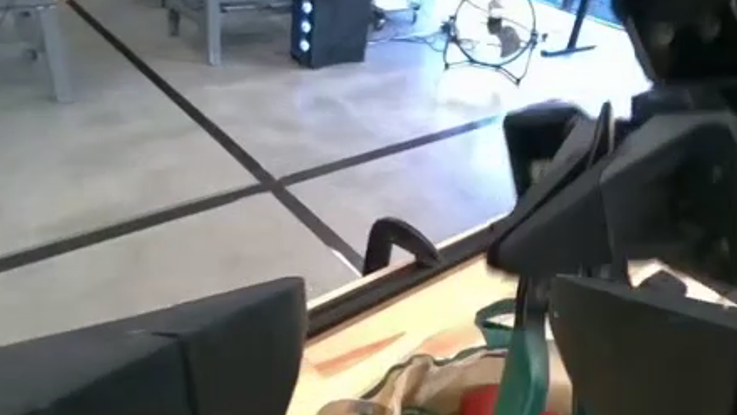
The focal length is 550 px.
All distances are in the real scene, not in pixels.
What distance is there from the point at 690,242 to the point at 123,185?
2274 millimetres

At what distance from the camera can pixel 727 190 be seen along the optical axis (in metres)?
0.170

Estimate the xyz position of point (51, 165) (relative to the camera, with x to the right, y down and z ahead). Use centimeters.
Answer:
(-129.3, -17.1, 223.7)

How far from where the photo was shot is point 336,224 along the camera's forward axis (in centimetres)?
214.1

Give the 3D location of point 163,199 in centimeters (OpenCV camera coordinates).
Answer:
(-79.6, -3.2, 213.5)

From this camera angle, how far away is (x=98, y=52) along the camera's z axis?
3.249 meters

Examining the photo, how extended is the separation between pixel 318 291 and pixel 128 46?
95.24 inches

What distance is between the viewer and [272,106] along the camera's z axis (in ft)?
9.638

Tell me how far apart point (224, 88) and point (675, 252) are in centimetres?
307.8

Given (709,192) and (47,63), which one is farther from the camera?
(47,63)

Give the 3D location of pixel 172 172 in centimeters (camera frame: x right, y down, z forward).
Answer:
(-82.2, -14.7, 229.8)

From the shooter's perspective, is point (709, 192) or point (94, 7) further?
point (94, 7)

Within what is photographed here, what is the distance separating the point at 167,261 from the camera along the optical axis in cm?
185.5

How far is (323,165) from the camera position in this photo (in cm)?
249.9

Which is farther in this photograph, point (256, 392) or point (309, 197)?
point (309, 197)

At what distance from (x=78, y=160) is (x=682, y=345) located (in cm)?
255.3

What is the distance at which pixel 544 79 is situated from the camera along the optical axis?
3.789 metres

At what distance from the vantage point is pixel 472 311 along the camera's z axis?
1.974 ft

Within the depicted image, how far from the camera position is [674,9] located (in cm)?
18.9

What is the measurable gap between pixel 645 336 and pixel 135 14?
14.524 feet

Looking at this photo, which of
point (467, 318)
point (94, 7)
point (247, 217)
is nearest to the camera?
point (467, 318)

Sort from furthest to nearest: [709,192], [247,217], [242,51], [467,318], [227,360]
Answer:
[242,51], [247,217], [467,318], [709,192], [227,360]

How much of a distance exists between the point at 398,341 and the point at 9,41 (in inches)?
124.64
